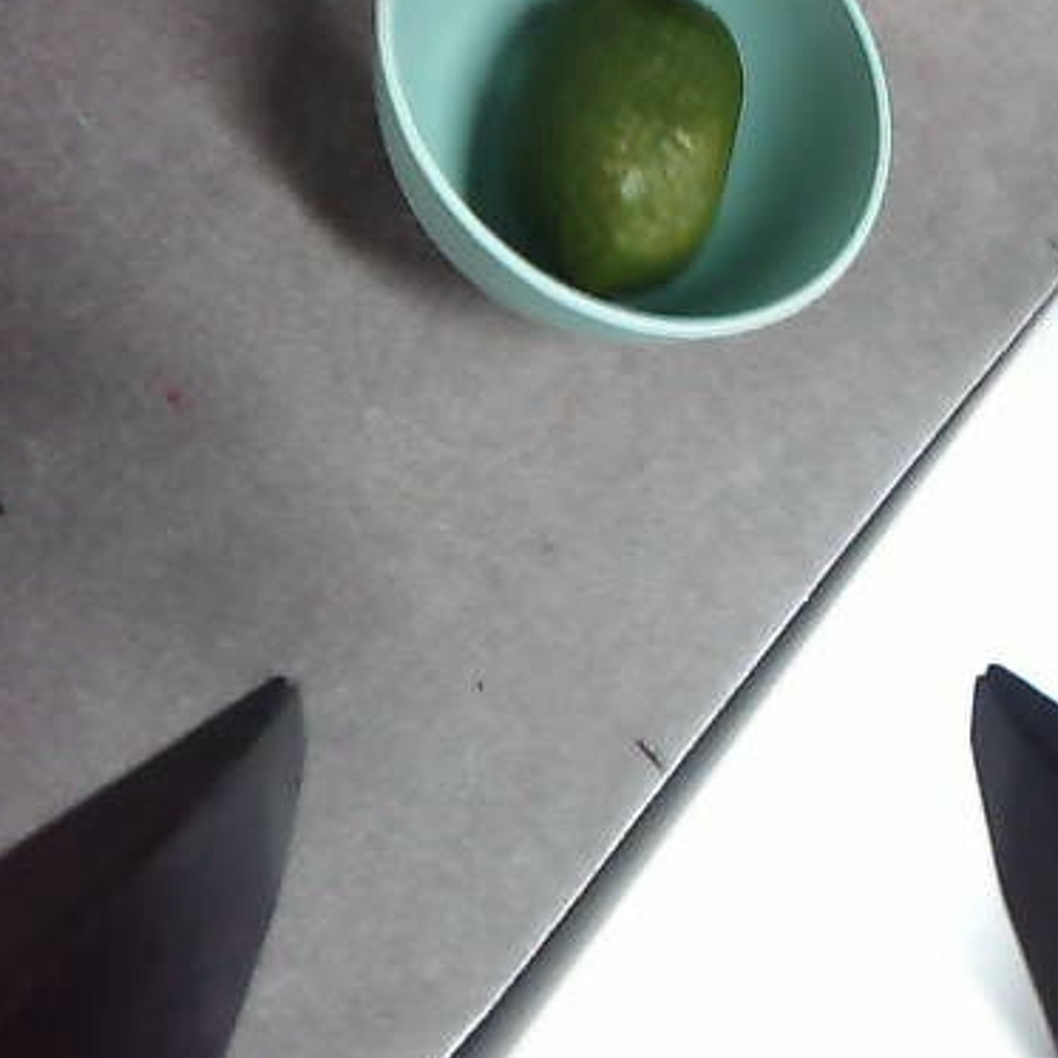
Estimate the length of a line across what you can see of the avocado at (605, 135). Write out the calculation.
True size ≈ 5.1 cm
Endpoints: (530, 133), (734, 141)
Size in pixels = √((734 - 530)² + (141 - 133)²) = 204 px
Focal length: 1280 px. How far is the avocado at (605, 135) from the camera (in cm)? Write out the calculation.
Depth = focal length · true size / size in pixels = 1280 · 5.1 / 204 = 32.0 cm
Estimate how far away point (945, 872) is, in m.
0.339
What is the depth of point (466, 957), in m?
0.286
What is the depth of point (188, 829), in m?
0.096
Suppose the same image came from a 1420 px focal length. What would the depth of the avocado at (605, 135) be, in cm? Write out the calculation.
Depth = focal length · true size / size in pixels = 1420 · 5.1 / 204 = 35.5 cm
